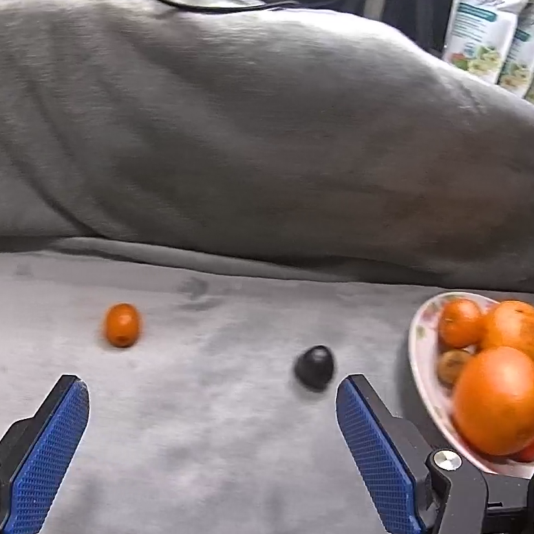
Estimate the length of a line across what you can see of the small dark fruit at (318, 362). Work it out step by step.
Real size ≈ 2.8 cm
Edges: (303, 386), (328, 348)
Apparent size = √((328 - 303)² + (386 - 348)²) = 45 px
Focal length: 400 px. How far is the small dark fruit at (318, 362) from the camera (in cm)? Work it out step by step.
Distance from the camera = focal length × real size / apparent size = 400 × 2.8 / 45 = 24.9 cm
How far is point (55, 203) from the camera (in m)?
0.29
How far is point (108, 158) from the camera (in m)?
0.26
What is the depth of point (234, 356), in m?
0.25
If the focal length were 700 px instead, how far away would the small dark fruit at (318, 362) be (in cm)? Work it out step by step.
Distance from the camera = focal length × real size / apparent size = 700 × 2.8 / 45 = 43.6 cm
